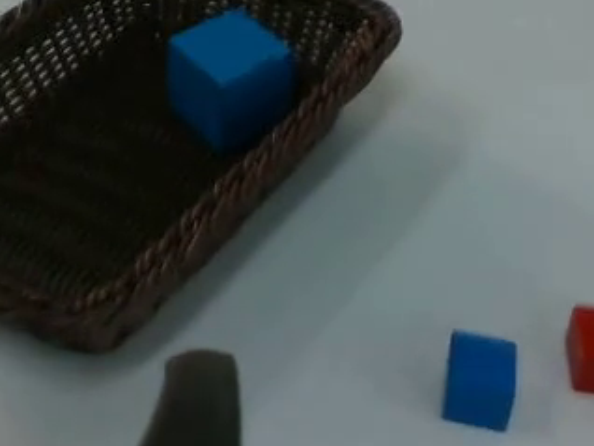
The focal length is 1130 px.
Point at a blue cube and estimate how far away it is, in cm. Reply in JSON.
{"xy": [232, 75], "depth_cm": 59.4}
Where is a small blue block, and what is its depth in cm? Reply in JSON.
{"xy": [482, 364], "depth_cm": 50.0}
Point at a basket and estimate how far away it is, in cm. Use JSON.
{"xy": [28, 172], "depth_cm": 62.3}
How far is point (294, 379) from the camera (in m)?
0.531
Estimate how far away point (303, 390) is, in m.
0.525
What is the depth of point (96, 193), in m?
0.610
